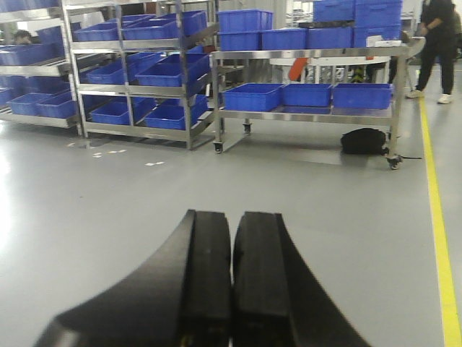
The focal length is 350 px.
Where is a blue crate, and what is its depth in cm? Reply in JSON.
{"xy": [250, 97], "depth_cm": 284.5}
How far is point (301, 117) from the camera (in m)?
2.70
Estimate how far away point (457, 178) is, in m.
2.36
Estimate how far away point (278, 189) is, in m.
2.29
